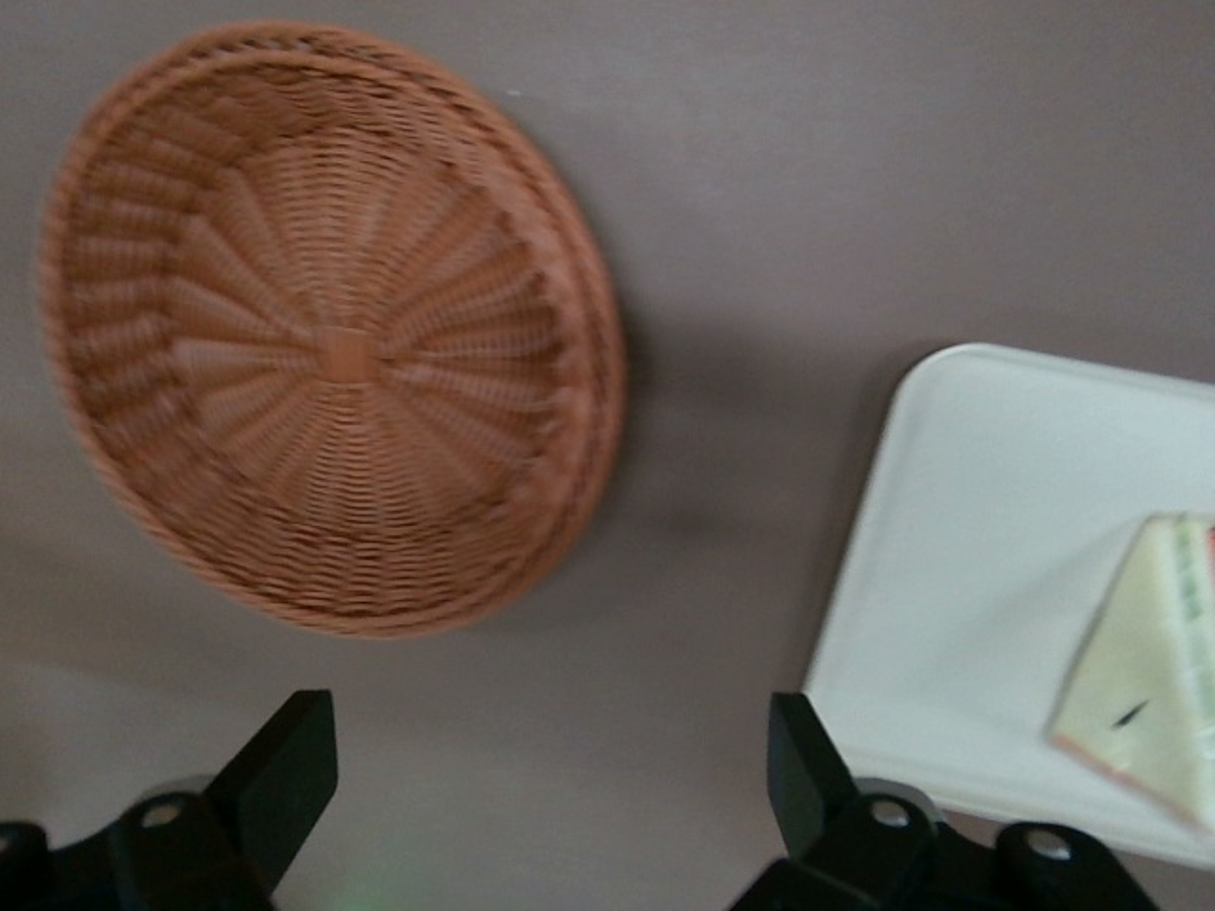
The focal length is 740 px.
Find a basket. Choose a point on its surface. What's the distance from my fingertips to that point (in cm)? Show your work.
Where the fingertips would meet: at (558, 701), depth: about 16.3 cm
Basket: at (335, 342), depth: about 38.7 cm
Ahead = object depth - fingertip depth = 38.7 - 16.3 = 22.4 cm
Right of the fingertips: about -13.4 cm
Down from the fingertips: about -11.7 cm
Total distance = sqrt(ahead^2 + right^2 + down^2) = sqrt(22.4^2 + (-13.4)^2 + (-11.7)^2) = 28.6 cm
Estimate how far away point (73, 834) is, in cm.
56.2
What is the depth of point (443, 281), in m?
0.367
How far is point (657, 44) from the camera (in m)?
0.332
